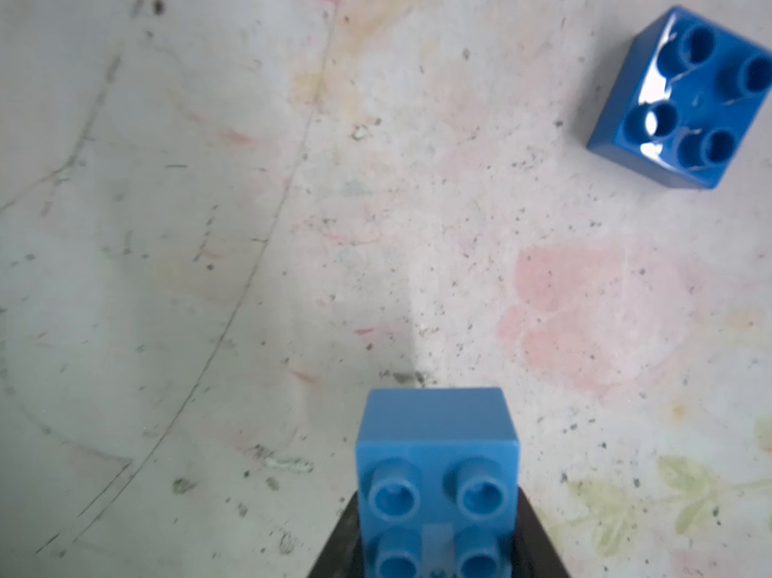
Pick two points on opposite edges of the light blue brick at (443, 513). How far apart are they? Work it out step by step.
Real span ≈ 3.1 cm
Endpoints: (359, 513), (515, 513)
Span in the image = 515 - 359 = 156 px
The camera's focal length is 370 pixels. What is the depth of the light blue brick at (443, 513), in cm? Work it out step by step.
Depth = focal length × real span / span in the image = 370 × 3.1 / 156 = 7.4 cm
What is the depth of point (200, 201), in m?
0.12
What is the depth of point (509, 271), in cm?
12.7
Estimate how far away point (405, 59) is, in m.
0.11
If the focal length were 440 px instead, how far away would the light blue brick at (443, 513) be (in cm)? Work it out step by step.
Depth = focal length × real span / span in the image = 440 × 3.1 / 156 = 8.7 cm
